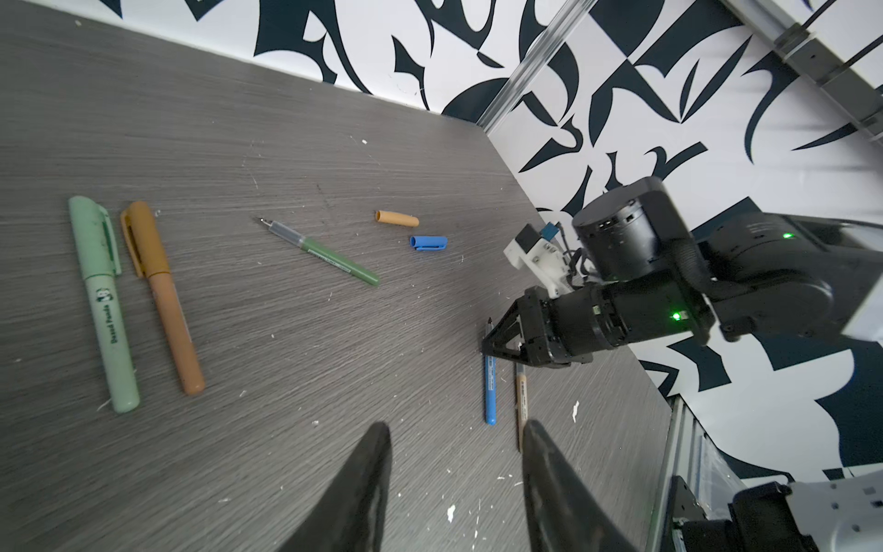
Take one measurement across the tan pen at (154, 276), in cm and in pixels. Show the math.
True span ~ 13.7 cm
Edge pixels: (131, 203), (192, 394)
Span in pixels = sqrt((192 - 131)**2 + (394 - 203)**2) = 201 px
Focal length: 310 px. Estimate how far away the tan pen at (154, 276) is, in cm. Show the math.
Depth = focal length * true span / span in pixels = 310 * 13.7 / 201 = 21.1 cm
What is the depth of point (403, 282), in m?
0.35
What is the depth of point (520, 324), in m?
0.31
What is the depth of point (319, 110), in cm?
42.3
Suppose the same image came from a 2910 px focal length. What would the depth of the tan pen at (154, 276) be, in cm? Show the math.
Depth = focal length * true span / span in pixels = 2910 * 13.7 / 201 = 198.3 cm
